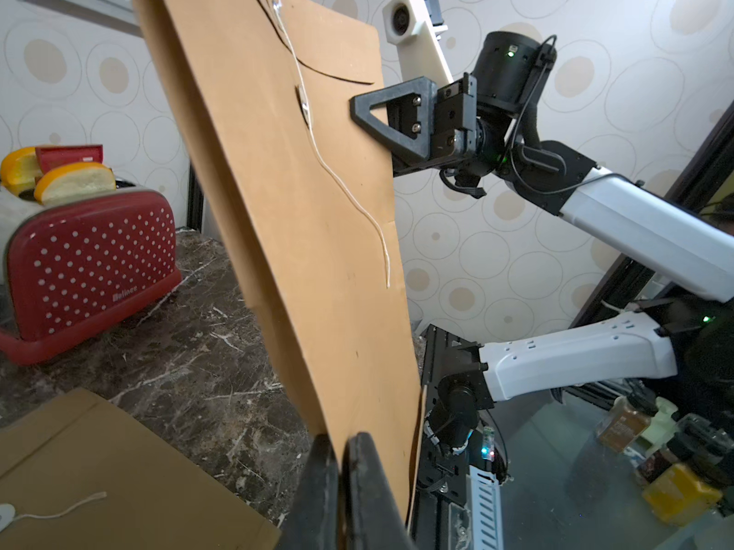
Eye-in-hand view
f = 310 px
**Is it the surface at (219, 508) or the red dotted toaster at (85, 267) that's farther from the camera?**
The farther one is the red dotted toaster at (85, 267).

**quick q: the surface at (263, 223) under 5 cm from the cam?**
Nope.

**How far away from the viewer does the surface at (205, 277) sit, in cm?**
66 cm or so.

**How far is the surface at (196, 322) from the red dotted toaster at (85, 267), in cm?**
It's about 19 cm.

